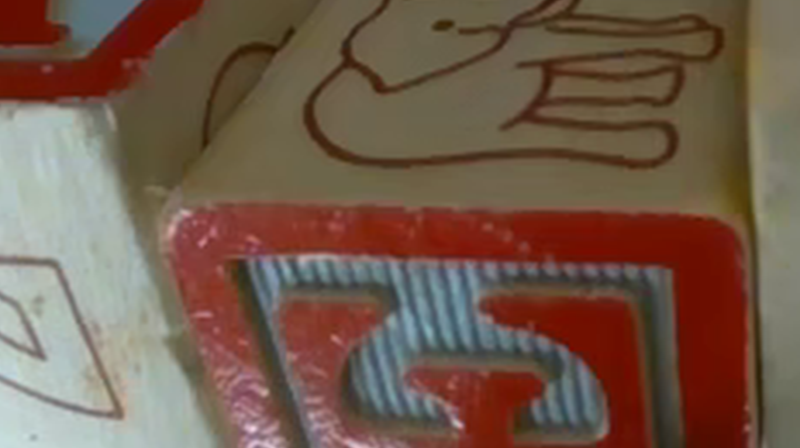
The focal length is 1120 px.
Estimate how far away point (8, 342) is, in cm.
6.4
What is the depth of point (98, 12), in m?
0.063
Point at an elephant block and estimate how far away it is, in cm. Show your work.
Location: (456, 239)
Edge pixels: (181, 284), (750, 273)
Span in the image = √((750 - 181)² + (284 - 273)²) = 569 px
Physical span ≈ 2.9 cm
Depth = focal length × physical span / span in the image = 1120 × 2.9 / 569 = 5.7 cm
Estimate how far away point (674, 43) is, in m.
0.063
